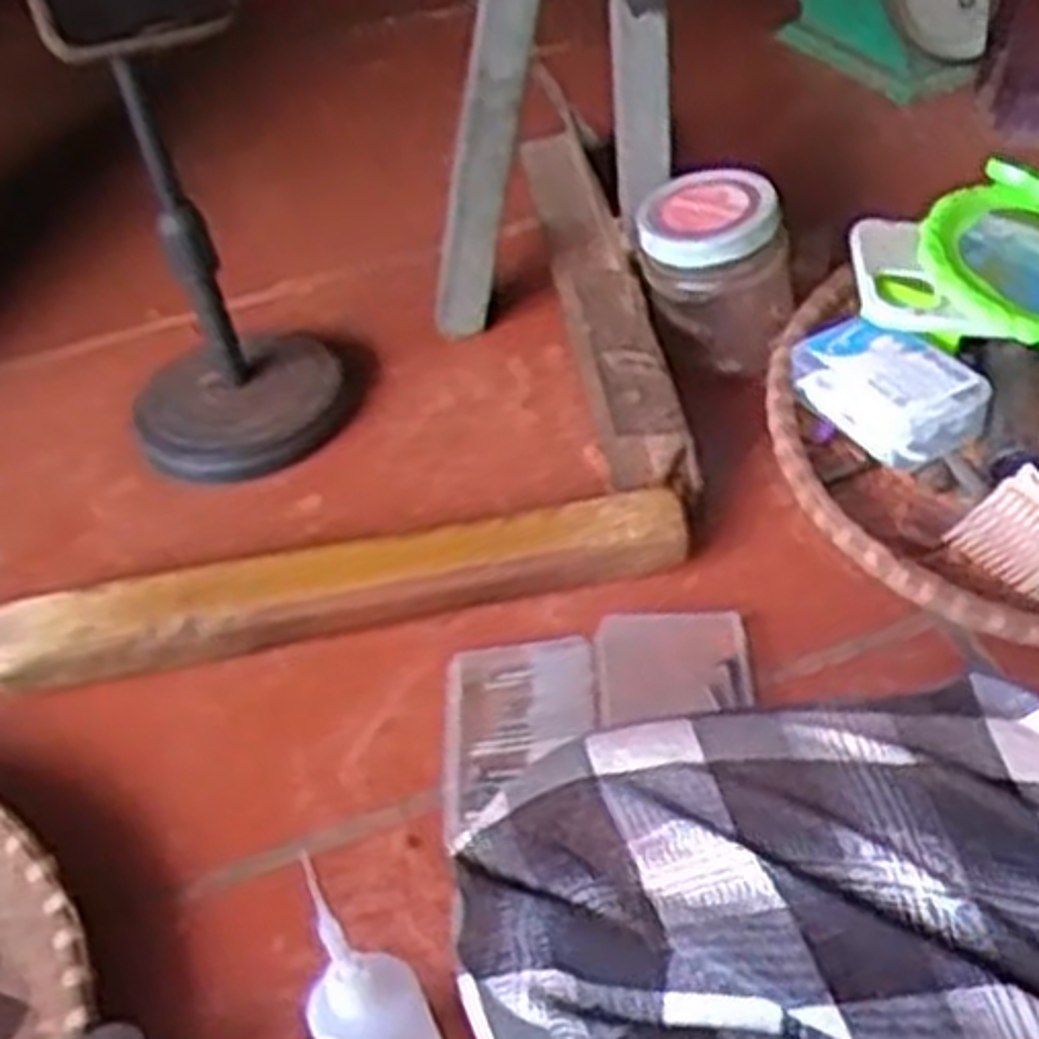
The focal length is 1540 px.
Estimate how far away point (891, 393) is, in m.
0.719
